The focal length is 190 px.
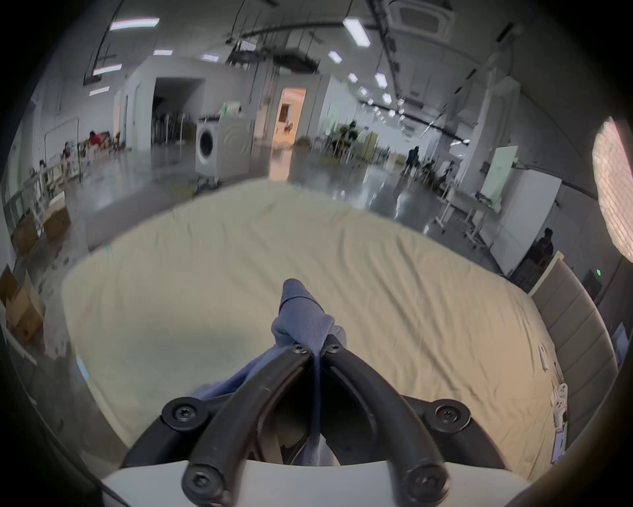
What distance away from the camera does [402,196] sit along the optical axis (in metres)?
3.903

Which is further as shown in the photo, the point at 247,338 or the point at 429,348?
the point at 429,348

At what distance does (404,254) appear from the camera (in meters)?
0.667

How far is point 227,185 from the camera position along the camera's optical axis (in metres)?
1.989

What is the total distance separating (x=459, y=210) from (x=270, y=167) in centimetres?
542.8

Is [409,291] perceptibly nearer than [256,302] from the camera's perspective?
No

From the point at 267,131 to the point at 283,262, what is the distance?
822.4 centimetres

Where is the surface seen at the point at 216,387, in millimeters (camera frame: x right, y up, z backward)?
(-156, -206, -217)

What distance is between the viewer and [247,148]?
211.5 cm

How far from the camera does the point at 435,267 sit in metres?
0.651

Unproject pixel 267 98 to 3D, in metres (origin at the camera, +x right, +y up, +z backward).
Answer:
(-1.954, 6.184, -5.600)

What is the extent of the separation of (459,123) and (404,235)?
7.872 metres

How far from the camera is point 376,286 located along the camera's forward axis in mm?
487

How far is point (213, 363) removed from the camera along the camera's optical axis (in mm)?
247

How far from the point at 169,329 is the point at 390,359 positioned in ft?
1.415

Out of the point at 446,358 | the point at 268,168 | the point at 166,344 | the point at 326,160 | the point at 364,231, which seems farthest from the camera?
the point at 326,160

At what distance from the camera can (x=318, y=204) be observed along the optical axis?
85.9cm

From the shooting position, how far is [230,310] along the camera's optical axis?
1.103ft

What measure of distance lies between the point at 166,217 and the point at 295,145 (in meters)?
7.260

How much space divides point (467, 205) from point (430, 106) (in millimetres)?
5735

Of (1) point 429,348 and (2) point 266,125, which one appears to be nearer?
(1) point 429,348

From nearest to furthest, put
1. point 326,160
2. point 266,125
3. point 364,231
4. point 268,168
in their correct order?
point 364,231, point 268,168, point 326,160, point 266,125

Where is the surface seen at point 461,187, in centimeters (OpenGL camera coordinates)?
(436.7, 200.0, -434.3)
